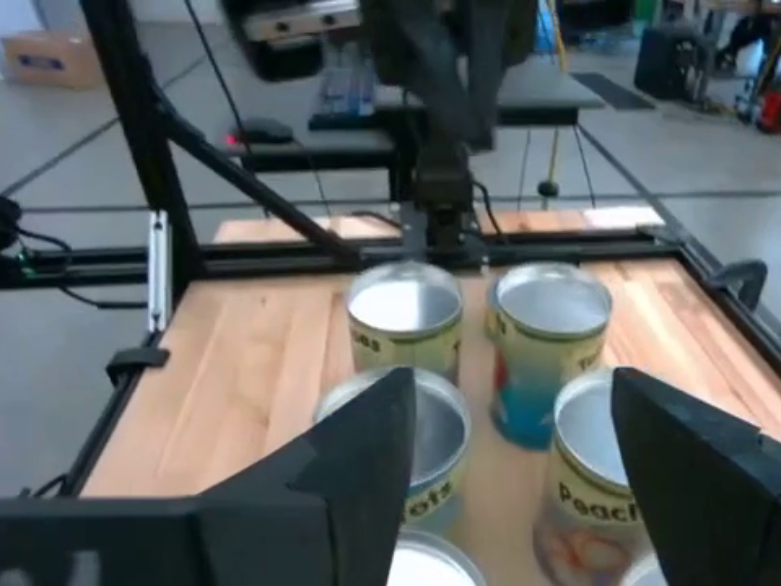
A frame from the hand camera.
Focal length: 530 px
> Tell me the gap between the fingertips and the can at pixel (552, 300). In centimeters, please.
20.5
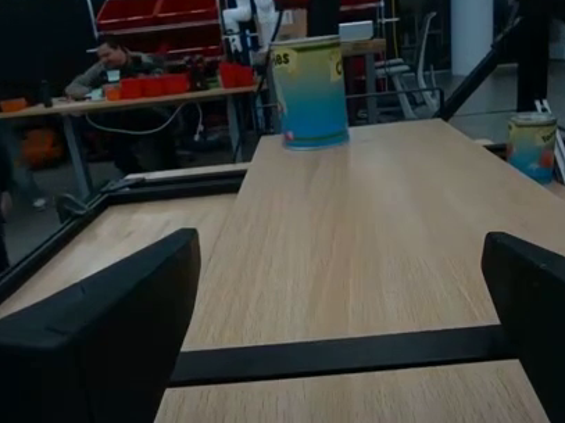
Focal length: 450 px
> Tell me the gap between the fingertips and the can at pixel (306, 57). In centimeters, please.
31.4
